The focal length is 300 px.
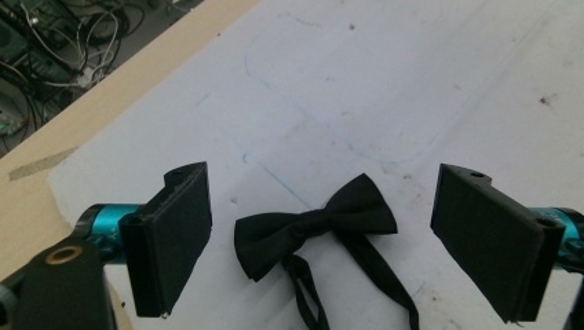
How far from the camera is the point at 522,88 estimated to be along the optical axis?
0.709 ft

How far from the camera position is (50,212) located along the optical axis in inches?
9.62

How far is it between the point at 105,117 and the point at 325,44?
0.708 feet

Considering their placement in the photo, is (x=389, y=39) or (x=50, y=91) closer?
(x=389, y=39)

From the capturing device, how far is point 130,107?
0.844 feet

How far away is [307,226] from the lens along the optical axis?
0.182 meters

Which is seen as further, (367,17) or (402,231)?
(367,17)

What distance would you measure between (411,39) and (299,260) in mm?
199

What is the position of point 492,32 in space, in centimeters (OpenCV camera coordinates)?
(16.1, -10.7, 23.9)

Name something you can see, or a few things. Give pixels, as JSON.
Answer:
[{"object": "black bow tie", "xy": [313, 224]}]

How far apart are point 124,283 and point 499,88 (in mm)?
300

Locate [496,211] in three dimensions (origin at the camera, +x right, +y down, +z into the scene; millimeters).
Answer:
(50, 11, 73)

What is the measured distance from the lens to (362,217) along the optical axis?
0.595 ft

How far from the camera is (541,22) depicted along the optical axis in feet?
0.773

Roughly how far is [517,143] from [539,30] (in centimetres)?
10.5

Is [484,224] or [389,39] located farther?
[389,39]

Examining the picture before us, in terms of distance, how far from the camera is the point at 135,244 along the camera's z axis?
66 mm

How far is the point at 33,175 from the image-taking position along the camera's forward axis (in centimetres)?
26.6
